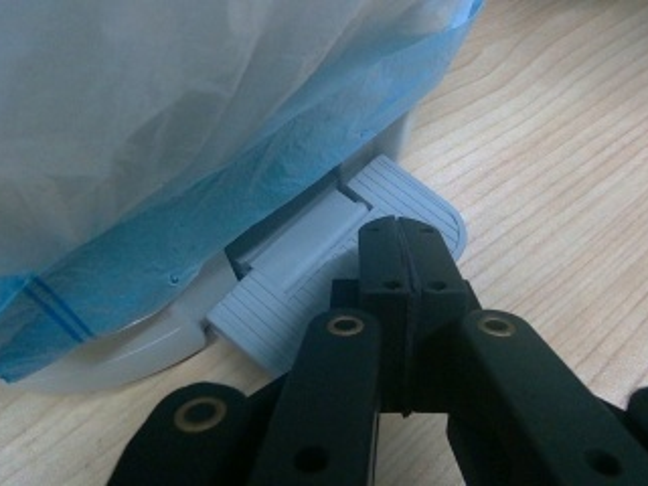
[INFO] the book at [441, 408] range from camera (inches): not in frame
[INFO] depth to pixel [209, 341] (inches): 4.7
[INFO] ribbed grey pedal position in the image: [331, 260]
